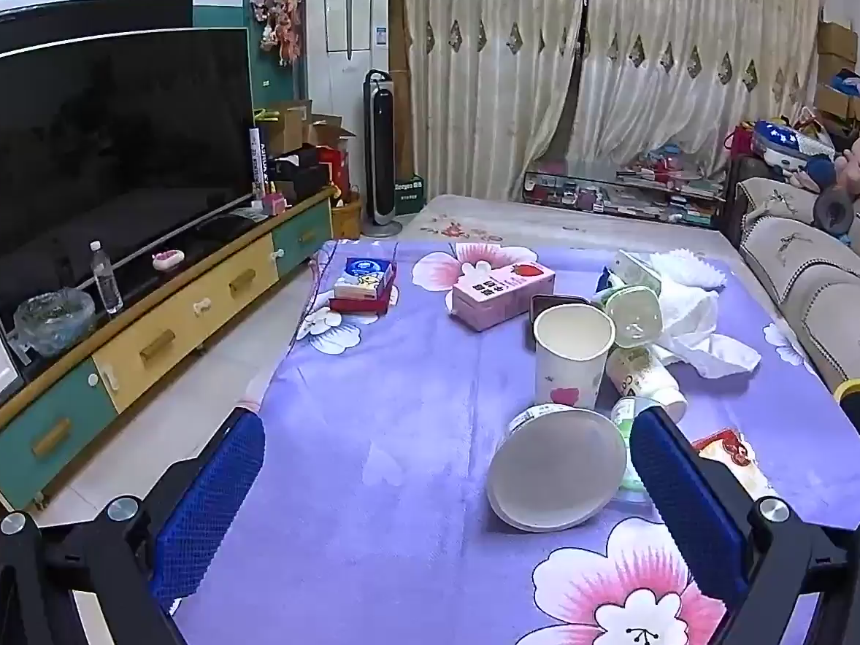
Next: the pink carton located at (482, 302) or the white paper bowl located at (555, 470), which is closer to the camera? the white paper bowl
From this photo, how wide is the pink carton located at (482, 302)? about 5.9 cm
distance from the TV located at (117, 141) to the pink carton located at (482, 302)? about 157.8 cm
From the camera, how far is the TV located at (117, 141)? about 128.0 cm
